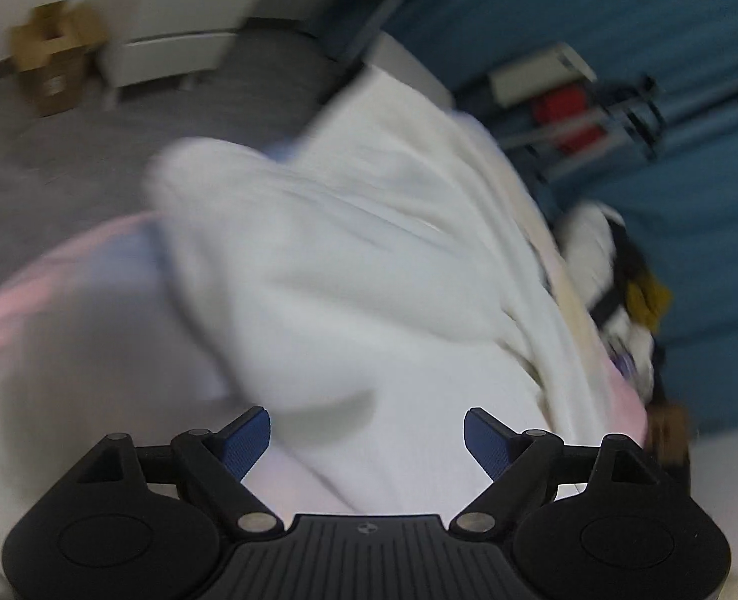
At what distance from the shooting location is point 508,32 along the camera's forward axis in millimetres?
1217

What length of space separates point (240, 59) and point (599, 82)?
4.763 feet

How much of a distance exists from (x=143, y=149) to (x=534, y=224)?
39.33 inches

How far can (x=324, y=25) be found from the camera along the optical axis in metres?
1.516

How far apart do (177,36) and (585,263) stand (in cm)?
142.7

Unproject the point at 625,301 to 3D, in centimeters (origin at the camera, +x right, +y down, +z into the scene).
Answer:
(96.0, -1.2, 116.6)

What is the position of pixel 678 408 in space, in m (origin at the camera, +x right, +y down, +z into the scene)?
(1.589, 0.520, 1.367)

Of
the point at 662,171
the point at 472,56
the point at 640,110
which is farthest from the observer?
the point at 472,56

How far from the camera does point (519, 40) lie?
3.983ft

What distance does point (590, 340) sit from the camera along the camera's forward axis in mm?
637

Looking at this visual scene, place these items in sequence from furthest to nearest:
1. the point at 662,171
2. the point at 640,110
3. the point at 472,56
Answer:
the point at 472,56 > the point at 662,171 > the point at 640,110

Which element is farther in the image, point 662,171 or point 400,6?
point 400,6

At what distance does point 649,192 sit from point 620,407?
1.117 m

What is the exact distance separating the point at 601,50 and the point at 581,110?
0.343 meters

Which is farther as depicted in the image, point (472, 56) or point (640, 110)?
point (472, 56)

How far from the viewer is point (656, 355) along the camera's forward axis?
4.123 feet

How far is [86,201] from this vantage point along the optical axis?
711mm

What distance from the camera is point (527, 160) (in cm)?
138.7

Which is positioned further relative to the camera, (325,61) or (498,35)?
(325,61)

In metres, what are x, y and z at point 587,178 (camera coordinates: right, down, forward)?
(0.943, -0.542, 1.368)

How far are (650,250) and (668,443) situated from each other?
98.8 centimetres

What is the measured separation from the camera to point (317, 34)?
156.2 centimetres

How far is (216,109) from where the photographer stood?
3.515 feet
